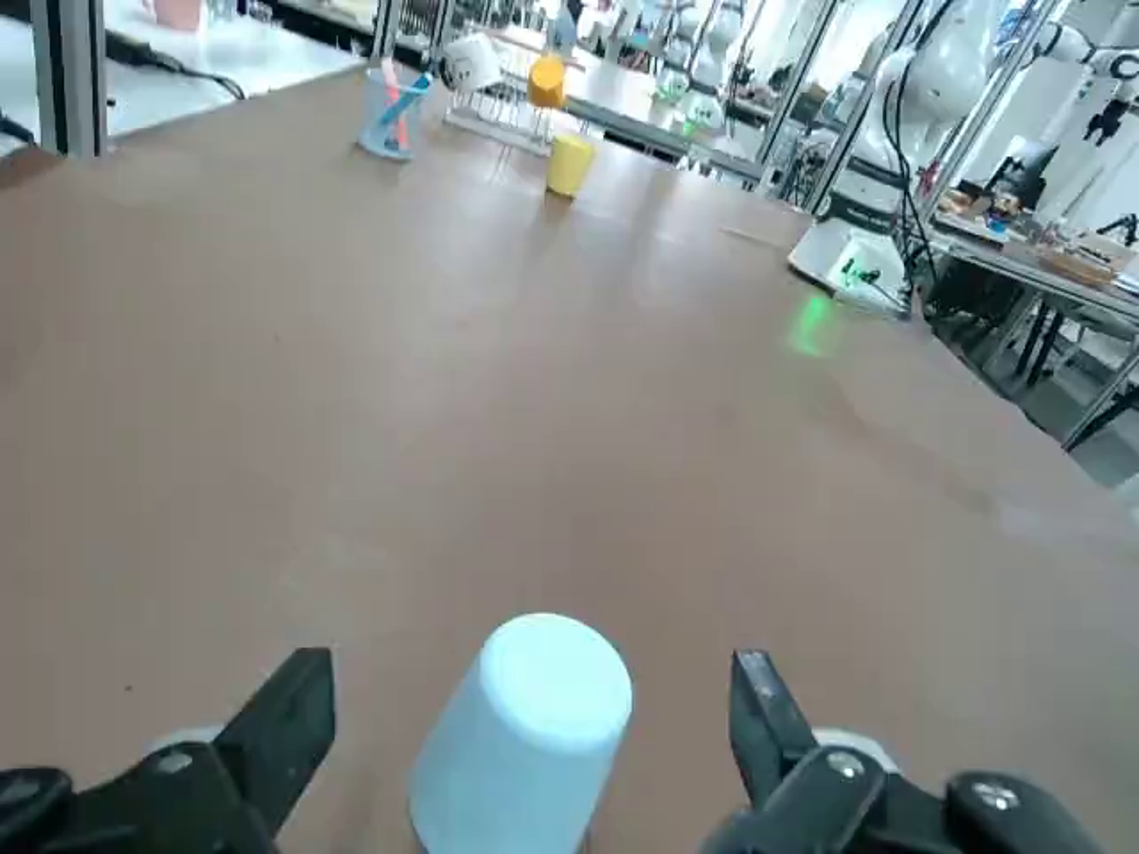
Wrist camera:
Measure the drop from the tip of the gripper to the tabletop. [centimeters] The fingertips are 15.1 centimeters off the tabletop.
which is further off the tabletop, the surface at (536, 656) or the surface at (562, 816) The one that's higher is the surface at (536, 656).
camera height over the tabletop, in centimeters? The camera is 27.5 centimeters above the tabletop.
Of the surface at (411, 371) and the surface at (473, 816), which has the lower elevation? Of the surface at (411, 371) and the surface at (473, 816), the surface at (411, 371) is lower.
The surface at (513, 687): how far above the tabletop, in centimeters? The surface at (513, 687) is 7.8 centimeters above the tabletop.
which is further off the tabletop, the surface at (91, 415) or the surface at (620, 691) Of the surface at (91, 415) and the surface at (620, 691), the surface at (620, 691) is higher.
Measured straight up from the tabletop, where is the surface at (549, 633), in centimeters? Relative to the tabletop, the height of the surface at (549, 633) is 7.9 centimeters.
